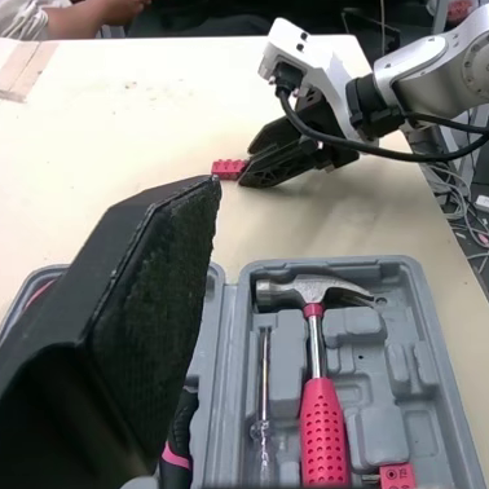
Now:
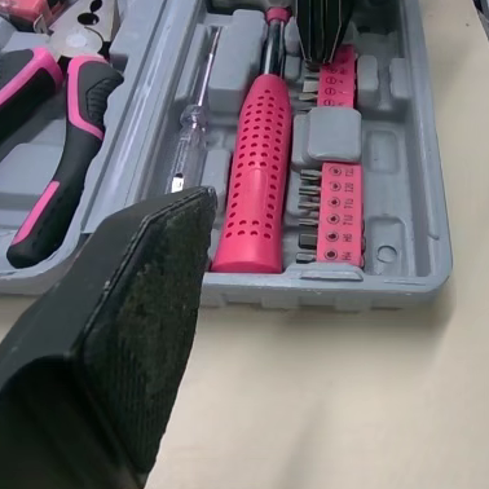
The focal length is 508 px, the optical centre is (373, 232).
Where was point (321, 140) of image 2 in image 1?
[374, 443]
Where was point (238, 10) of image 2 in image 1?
[281, 311]
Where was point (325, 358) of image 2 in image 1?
out of view
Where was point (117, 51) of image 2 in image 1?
[189, 372]
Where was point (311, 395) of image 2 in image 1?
out of view
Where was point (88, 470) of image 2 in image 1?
on the gripper
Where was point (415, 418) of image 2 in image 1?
out of view
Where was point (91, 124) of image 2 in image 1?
[180, 456]
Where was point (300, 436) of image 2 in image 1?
out of view
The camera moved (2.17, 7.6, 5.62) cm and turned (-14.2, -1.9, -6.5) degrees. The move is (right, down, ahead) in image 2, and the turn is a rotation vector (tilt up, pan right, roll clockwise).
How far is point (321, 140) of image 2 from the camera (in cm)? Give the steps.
Same point in image 1: (374, 443)
Lens distortion: small
Corrected for the turn = (374, 443) rotated by (14.2, 1.9, 6.5) degrees = (375, 307)
Shift in y = 307 − 140 = 167 px
Pixels from centre = 307 − 232 = 75 px
Depth = (focal length × move down − pixels from centre × move ahead) / shift = (508 × 7.6 − 75 × 5.62) / 167 = (3860.8 − 421.5) / 167 = 3439.3 / 167 = 20.6 cm
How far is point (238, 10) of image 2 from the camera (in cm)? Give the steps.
Same point in image 1: (281, 311)
Lens distortion: small
Corrected for the turn = (281, 311) rotated by (14.2, 1.9, 6.5) degrees = (298, 175)
Shift in y = 175 − 10 = 165 px
Pixels from centre = 175 − 232 = -57 px
Depth = (focal length × move down − pixels from centre × move ahead) / shift = (508 × 7.6 − (-57) × 5.62) / 165 = (3860.8 − (-320.34)) / 165 = 4181.14 / 165 = 25.3 cm
